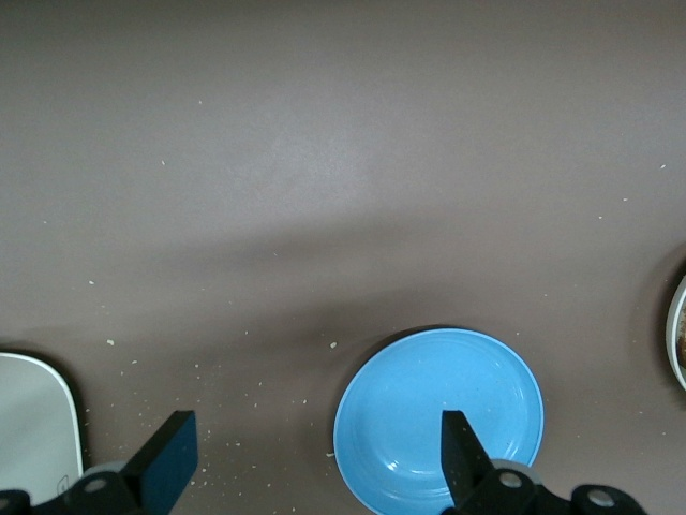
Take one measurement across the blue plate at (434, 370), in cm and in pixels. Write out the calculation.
Real span ≈ 19.8 cm
Edge pixels: (340, 469), (527, 368)
Span in pixels = sqrt((527 - 340)^2 + (469 - 368)^2) = 213 px
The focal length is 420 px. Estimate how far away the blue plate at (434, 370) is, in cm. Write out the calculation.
Depth = focal length * real span / span in pixels = 420 * 19.8 / 213 = 39.0 cm
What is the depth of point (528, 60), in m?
0.364
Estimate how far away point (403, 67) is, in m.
0.354
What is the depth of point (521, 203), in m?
0.382
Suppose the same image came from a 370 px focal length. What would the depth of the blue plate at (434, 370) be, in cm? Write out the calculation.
Depth = focal length * real span / span in pixels = 370 * 19.8 / 213 = 34.4 cm
